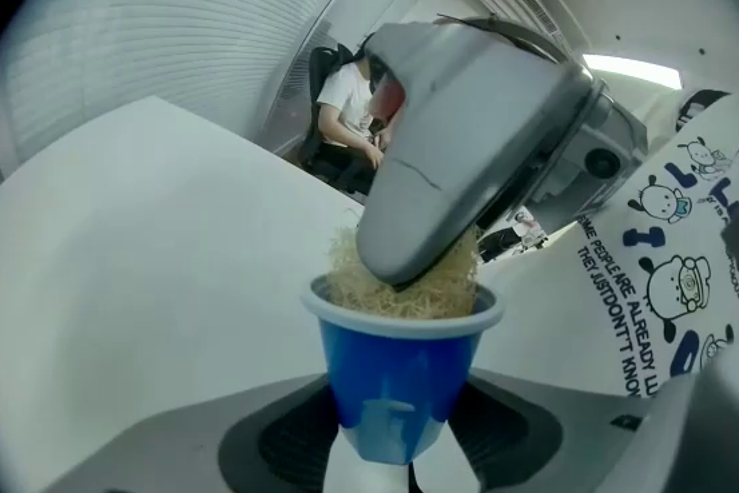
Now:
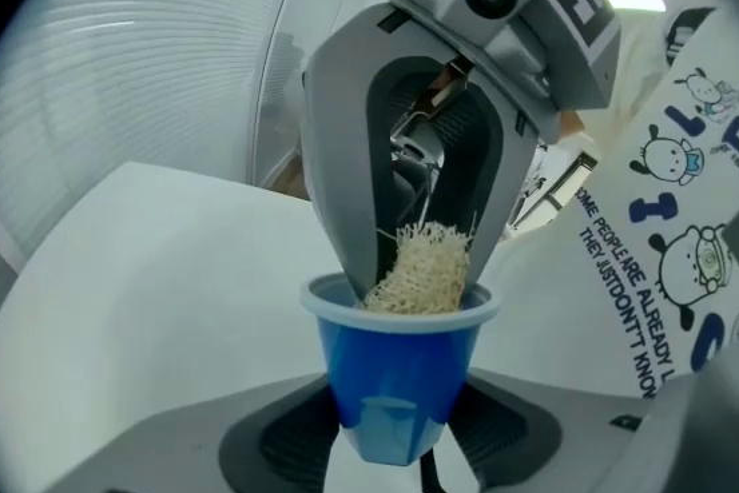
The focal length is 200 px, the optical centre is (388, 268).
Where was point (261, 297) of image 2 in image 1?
[268, 266]
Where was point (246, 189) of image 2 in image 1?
[266, 156]
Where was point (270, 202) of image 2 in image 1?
[288, 176]
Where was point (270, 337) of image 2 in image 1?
[273, 309]
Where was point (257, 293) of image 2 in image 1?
[264, 261]
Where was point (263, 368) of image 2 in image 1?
[262, 340]
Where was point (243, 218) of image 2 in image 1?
[260, 184]
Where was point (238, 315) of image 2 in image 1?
[241, 280]
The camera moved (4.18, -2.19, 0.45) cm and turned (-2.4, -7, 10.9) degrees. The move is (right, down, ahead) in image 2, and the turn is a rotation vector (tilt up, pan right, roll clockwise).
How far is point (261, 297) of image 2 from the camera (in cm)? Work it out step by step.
Same point in image 1: (268, 266)
Lens distortion: too large to triangulate
Depth: about 20.2 cm
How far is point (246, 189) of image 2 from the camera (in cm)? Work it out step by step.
Same point in image 1: (266, 156)
Lens distortion: too large to triangulate
Depth: about 28.0 cm
